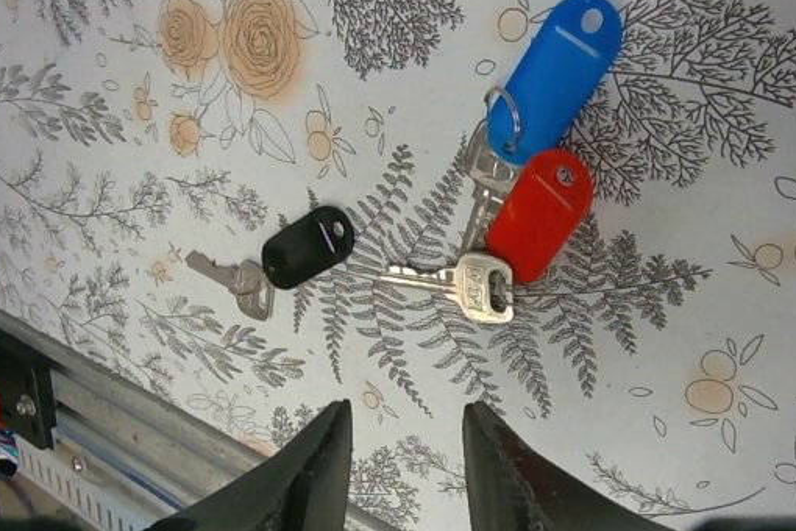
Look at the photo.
In the image, going from the red key located at (539,214) to the blue key located at (562,74), is the direction up or down?
Answer: Up.
On screen, must the silver blade move down or up to reach the blue key located at (562,74)?
Answer: Up.
The loose black-headed key located at (308,247) doesn't move. Which way, right or left, does the silver blade need to travel in the image to reach it?
Answer: Left.
